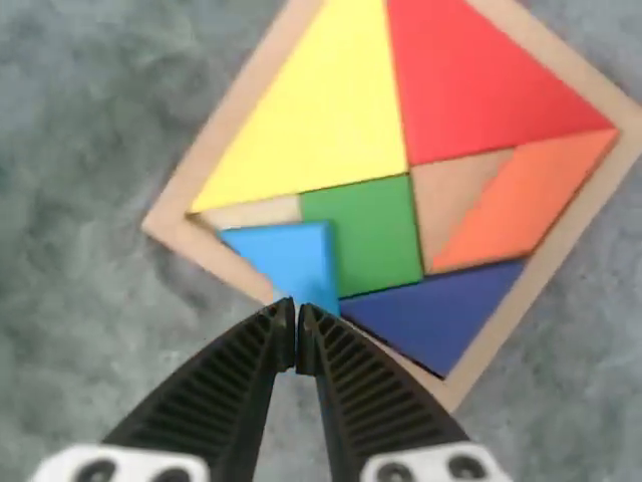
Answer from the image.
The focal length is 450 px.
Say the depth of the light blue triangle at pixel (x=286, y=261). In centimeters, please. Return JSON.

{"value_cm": 15.0}

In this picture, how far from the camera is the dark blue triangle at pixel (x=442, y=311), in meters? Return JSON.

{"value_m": 0.160}

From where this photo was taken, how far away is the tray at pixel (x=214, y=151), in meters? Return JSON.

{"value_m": 0.146}

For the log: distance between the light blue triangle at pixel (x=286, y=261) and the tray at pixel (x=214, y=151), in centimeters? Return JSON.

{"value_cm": 4.2}

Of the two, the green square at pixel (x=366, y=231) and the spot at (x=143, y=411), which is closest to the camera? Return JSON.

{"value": "spot at (x=143, y=411)"}

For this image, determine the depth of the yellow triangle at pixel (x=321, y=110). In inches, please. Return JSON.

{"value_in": 5.8}

